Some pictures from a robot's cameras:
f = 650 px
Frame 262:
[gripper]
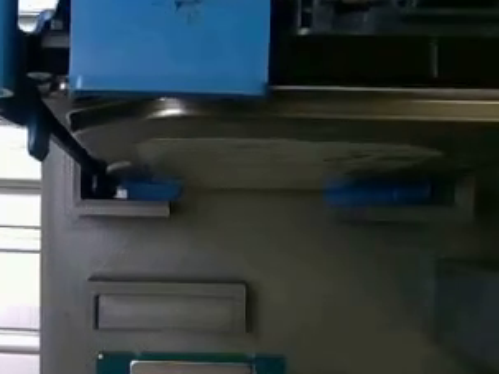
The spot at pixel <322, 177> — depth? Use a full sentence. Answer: The camera sees the spot at pixel <322, 177> at a depth of 7.5 in.
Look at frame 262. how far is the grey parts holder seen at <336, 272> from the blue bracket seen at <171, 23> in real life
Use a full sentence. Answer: The grey parts holder seen at <336, 272> lies at a distance from the blue bracket seen at <171, 23> of about 6.7 in.
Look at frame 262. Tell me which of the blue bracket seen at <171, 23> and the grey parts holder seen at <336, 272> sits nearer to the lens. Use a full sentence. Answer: For the blue bracket seen at <171, 23> versus the grey parts holder seen at <336, 272>, closer to the camera is the blue bracket.
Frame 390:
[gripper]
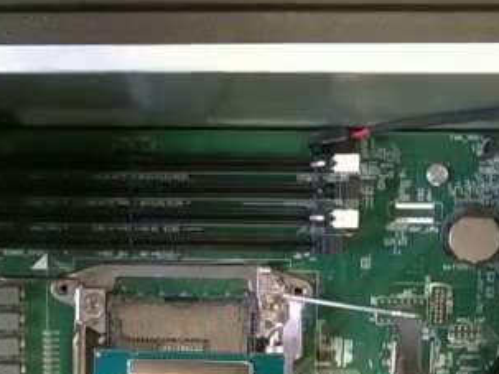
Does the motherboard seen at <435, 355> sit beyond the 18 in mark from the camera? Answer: Nope
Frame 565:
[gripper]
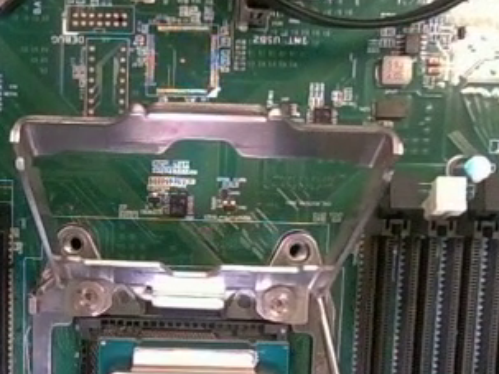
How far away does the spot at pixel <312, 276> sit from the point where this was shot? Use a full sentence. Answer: The spot at pixel <312, 276> is at a depth of 6.4 in.
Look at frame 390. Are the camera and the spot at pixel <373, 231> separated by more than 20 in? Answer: Nope
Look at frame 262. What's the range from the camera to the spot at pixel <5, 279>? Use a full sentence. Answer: The spot at pixel <5, 279> appears at a camera distance of 9.1 in.
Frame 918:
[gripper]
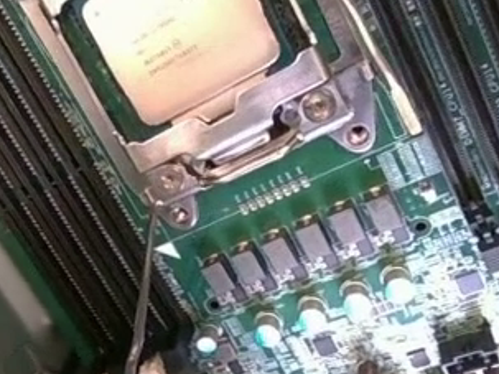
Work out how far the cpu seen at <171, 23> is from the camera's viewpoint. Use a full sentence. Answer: The cpu seen at <171, 23> sits 6.8 in from the camera.
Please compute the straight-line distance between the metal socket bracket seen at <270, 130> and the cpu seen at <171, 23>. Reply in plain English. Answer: Straight-line distance, the metal socket bracket seen at <270, 130> to the cpu seen at <171, 23>: 1.5 in.
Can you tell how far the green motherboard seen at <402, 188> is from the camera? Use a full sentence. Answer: Along the camera's viewing axis, the green motherboard seen at <402, 188> is 7.5 in out.
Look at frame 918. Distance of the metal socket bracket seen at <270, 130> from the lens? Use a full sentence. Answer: Relative to the camera, the metal socket bracket seen at <270, 130> sits at a depth of 7.3 in.
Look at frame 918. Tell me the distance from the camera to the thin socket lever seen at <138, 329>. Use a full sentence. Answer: The range from the camera to the thin socket lever seen at <138, 329> is 7.9 in.
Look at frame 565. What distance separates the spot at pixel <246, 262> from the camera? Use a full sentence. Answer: The distance between the lens and the spot at pixel <246, 262> is 6.5 in.
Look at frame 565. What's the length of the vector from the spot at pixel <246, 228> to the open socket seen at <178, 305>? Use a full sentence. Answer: As the crow flies, the spot at pixel <246, 228> to the open socket seen at <178, 305> is 1.0 in.
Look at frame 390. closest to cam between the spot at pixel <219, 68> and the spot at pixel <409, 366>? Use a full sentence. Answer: Between the spot at pixel <219, 68> and the spot at pixel <409, 366>, the one closer to the camera is the spot at pixel <219, 68>.
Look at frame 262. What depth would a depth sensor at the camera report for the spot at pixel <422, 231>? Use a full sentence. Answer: Along the camera's viewing axis, the spot at pixel <422, 231> is 9.7 in out.
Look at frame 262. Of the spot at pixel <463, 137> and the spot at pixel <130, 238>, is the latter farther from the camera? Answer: Yep
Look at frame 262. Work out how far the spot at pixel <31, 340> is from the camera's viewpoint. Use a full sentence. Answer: The camera depth at the spot at pixel <31, 340> is 9.1 in.
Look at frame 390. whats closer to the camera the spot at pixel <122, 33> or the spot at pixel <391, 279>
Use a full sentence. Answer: Of the spot at pixel <122, 33> and the spot at pixel <391, 279>, nearest the camera position is the spot at pixel <122, 33>.
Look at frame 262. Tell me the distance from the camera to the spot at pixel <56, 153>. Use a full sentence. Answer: The distance from the camera to the spot at pixel <56, 153> is 9.1 in.
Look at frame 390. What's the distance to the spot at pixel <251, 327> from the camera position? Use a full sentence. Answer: The estimated depth of the spot at pixel <251, 327> from the camera is 10.1 in.
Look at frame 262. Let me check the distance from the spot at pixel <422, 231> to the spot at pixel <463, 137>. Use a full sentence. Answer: Taking depth into account, the spot at pixel <422, 231> and the spot at pixel <463, 137> are 5.3 in apart.
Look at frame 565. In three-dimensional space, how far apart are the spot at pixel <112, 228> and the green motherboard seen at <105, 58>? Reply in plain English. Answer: Straight-line distance, the spot at pixel <112, 228> to the green motherboard seen at <105, 58>: 1.7 in.
